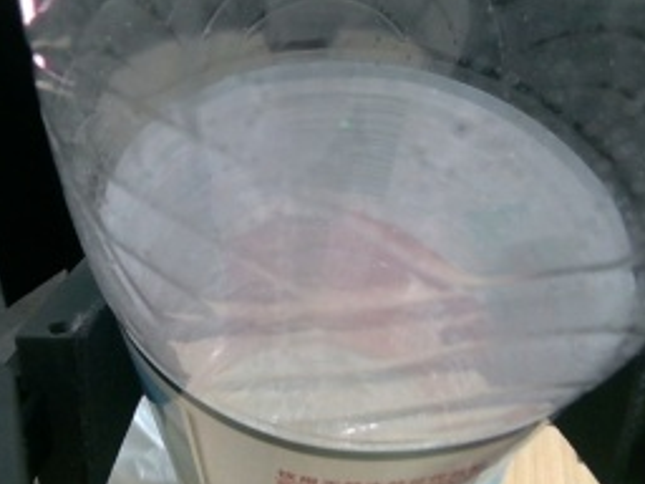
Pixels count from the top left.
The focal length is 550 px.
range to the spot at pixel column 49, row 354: 2.7 in
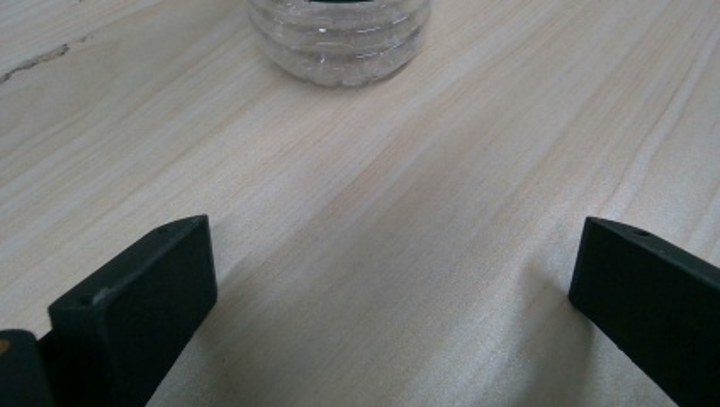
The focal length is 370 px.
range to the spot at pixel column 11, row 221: 4.3 in
